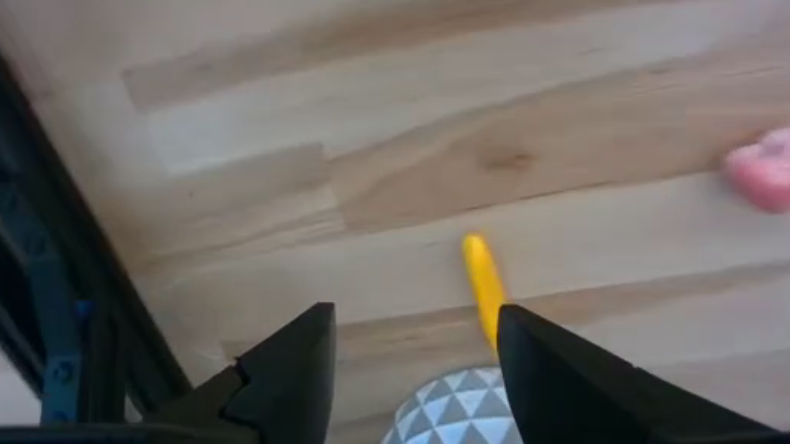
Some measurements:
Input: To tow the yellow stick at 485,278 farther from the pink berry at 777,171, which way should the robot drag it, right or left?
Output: left
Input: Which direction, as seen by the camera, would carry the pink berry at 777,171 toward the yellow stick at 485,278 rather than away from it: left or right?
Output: left
